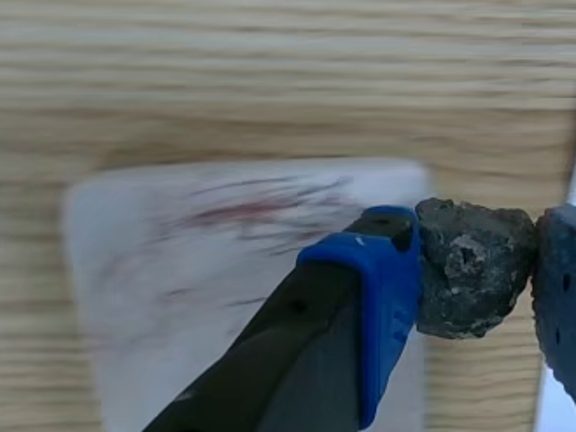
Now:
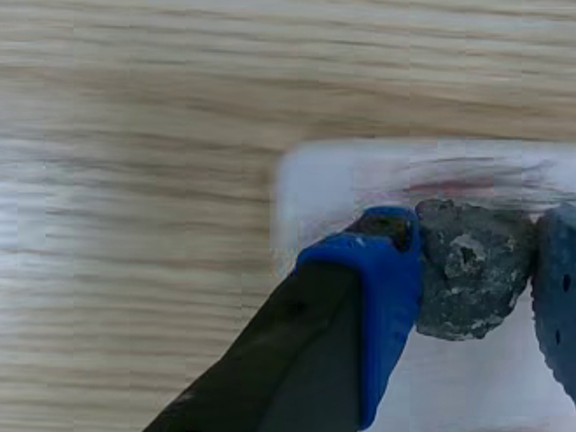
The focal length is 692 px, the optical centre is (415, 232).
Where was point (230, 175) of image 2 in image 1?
[19, 212]
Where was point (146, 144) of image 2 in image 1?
out of view
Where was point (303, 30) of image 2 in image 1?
[80, 57]
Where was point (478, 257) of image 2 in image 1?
moved
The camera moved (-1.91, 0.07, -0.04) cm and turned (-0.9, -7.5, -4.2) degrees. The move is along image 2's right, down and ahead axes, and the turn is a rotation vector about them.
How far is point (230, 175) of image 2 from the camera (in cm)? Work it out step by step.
Same point in image 1: (19, 212)
Lens distortion: small
Without the rotation = (19, 212) rotated by (0.9, 7.5, 4.2) degrees = (134, 179)
Parallax in x = 134 − 230 = -96 px
Pixels from centre = 134 − 415 = -281 px
Depth = (focal length × move right − pixels from centre × move ahead) / parallax = (692 × (-1.91) − (-281) × (-0.04)) / (-96) = (-1321.72 − 11.24) / (-96) = -1332.96 / (-96) = 13.9 cm
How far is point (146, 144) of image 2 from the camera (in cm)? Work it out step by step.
Same point in image 1: out of view, so can't triangulate
Depth ≈ 13.1 cm
